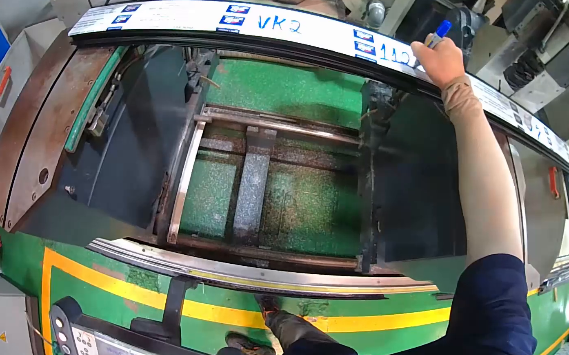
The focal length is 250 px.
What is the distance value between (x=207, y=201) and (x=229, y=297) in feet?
1.972

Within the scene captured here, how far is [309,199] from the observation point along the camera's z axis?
1.591 metres

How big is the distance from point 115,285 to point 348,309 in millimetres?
1468

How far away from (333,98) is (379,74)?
1633 mm

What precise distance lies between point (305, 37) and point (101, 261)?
1.719 meters

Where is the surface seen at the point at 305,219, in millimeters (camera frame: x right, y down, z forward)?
(127, 263, 1547)

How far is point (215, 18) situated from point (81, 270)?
1.706 metres

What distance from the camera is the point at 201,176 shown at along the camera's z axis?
1571mm

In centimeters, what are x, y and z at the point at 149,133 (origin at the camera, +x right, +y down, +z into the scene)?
(-42.9, -13.6, 70.5)

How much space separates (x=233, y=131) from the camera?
64.45 inches

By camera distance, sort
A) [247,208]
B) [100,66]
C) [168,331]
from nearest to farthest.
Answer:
1. [100,66]
2. [168,331]
3. [247,208]

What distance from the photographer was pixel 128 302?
1.274 metres

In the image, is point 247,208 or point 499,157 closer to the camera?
point 499,157

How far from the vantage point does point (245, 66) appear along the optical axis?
205.7cm

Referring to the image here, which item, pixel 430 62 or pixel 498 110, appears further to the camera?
pixel 498 110

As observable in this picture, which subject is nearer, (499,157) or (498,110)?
(499,157)

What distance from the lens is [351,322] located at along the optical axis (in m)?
1.341

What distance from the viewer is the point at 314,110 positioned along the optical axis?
192.2 centimetres

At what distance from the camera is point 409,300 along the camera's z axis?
1.275 m

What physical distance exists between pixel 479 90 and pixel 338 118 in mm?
1476

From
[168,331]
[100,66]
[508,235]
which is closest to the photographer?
[508,235]

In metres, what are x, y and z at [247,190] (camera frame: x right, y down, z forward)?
(-0.205, 0.073, 1.377)

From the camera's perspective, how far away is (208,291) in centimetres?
124.7
